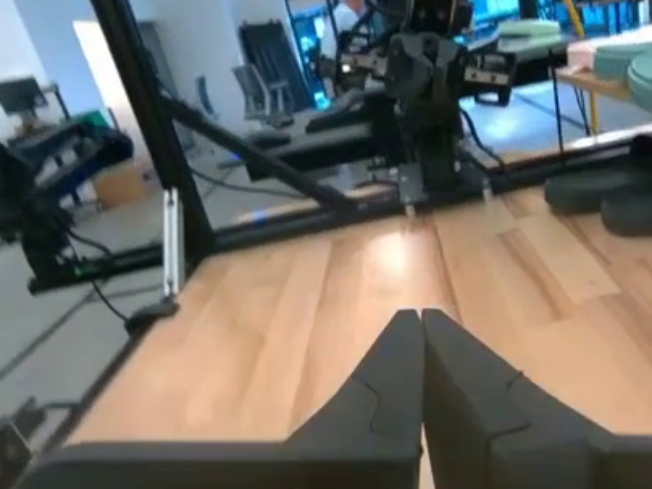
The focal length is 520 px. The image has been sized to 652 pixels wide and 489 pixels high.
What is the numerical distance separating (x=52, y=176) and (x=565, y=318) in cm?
78.4

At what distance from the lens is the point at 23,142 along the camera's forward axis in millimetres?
827

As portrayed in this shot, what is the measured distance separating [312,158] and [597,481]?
1.076 metres

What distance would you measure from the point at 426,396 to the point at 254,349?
1.414 ft

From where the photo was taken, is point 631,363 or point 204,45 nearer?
point 631,363

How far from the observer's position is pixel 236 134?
0.739 m

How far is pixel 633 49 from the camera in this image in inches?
15.99

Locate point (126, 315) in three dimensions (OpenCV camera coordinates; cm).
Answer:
(-25.4, 9.1, 69.7)

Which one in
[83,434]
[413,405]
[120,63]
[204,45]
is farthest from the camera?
[204,45]

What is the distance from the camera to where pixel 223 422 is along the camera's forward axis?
0.408m

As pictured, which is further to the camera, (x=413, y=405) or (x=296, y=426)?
(x=296, y=426)

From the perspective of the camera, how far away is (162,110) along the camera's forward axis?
0.711 metres

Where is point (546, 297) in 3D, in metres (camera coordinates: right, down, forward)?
(0.192, 0.046, 0.439)

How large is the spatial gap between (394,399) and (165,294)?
0.661 meters

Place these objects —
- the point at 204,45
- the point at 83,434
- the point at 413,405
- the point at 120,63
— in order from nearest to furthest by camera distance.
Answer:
1. the point at 413,405
2. the point at 83,434
3. the point at 120,63
4. the point at 204,45

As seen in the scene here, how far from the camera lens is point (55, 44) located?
14.676 ft

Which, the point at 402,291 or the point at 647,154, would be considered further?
the point at 647,154

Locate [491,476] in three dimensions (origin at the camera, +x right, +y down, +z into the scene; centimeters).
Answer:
(2.0, 2.8, 6.1)

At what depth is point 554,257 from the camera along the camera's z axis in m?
0.498

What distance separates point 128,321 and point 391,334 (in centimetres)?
59.6

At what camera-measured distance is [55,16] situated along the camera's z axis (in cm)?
445.7

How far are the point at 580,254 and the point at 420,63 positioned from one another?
241 mm

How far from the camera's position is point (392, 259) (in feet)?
1.991
